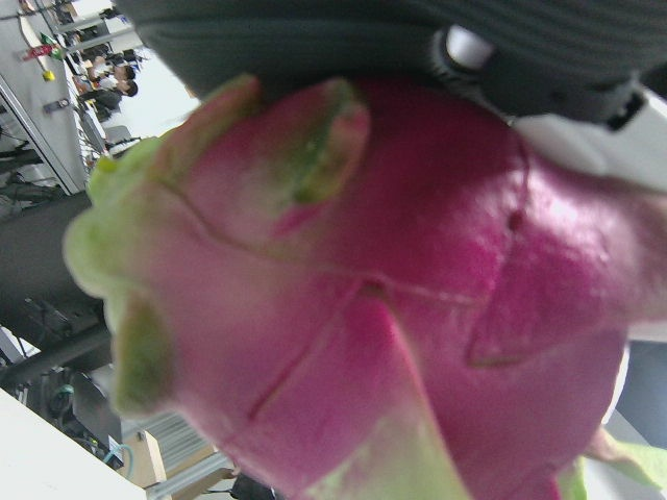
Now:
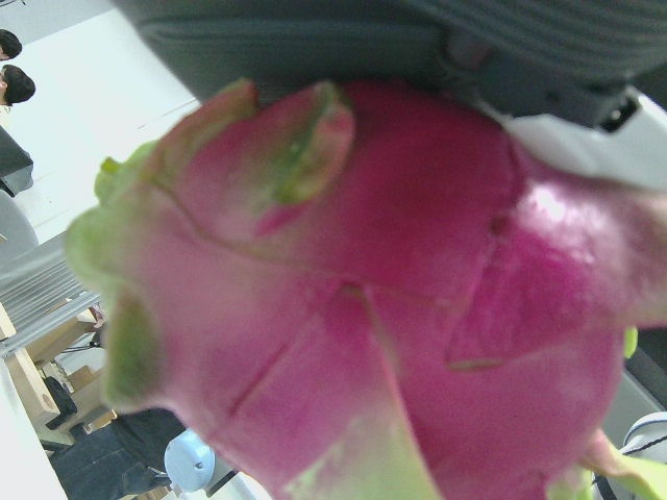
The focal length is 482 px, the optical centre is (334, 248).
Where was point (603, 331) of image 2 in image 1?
moved
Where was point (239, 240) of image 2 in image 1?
moved
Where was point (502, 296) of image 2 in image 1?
moved
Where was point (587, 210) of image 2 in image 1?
moved
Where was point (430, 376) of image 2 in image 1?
moved
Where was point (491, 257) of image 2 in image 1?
moved
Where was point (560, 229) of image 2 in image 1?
moved
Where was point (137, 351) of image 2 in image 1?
moved
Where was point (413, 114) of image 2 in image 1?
moved
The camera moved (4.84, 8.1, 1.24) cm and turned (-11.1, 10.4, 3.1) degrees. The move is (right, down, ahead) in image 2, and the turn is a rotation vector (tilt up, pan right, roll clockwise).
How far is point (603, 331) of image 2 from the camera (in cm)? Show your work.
Same point in image 1: it moved, so can't triangulate
Estimated depth ≈ 8.4 cm
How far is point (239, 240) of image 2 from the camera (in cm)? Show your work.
Same point in image 1: it moved, so can't triangulate
Estimated depth ≈ 8.4 cm
